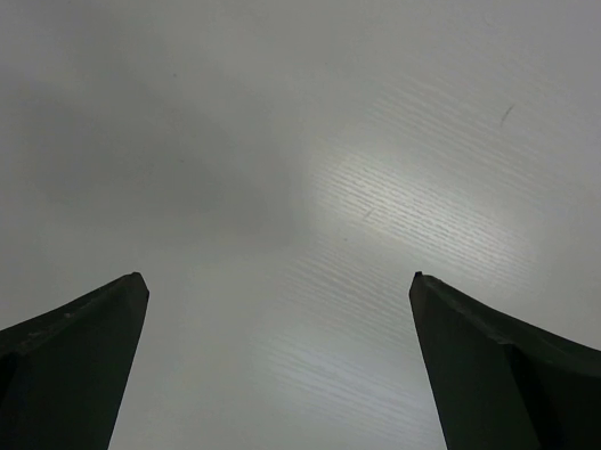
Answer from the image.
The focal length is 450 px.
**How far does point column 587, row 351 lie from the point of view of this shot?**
about 7.8 cm

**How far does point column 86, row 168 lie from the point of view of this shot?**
about 28.1 cm

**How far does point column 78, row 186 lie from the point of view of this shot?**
about 28.3 cm

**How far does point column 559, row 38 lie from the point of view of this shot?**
about 28.6 cm

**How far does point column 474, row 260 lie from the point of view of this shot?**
about 31.3 cm

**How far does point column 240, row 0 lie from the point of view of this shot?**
about 26.8 cm

